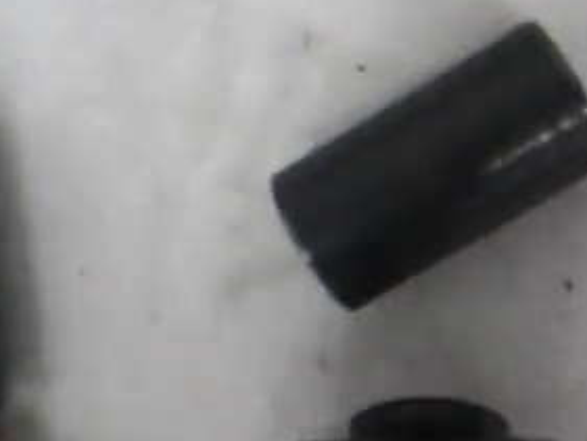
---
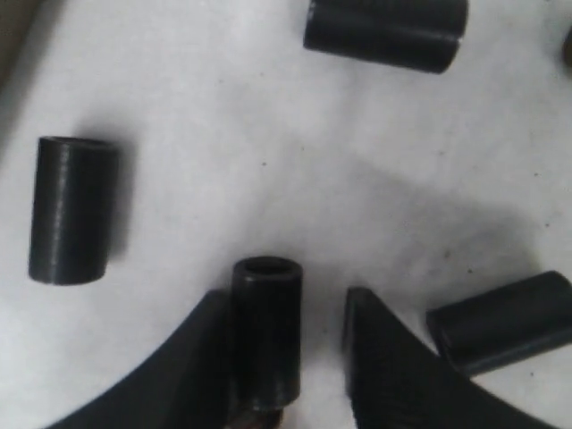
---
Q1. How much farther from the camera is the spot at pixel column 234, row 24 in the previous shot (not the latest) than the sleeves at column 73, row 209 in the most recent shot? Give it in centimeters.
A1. 3.5 cm

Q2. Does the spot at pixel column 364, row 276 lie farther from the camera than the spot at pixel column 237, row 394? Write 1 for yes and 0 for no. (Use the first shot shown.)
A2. 0

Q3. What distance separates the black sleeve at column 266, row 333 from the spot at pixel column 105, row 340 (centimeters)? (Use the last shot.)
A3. 5.2 cm

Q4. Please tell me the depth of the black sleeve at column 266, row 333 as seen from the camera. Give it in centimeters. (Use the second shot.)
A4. 10.4 cm

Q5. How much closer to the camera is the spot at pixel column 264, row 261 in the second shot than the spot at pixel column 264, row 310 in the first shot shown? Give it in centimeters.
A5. 2.8 cm

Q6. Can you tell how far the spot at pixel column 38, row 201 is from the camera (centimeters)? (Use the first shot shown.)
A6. 14.3 cm

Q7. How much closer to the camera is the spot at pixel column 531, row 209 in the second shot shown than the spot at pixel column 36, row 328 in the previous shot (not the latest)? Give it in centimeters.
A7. 3.0 cm

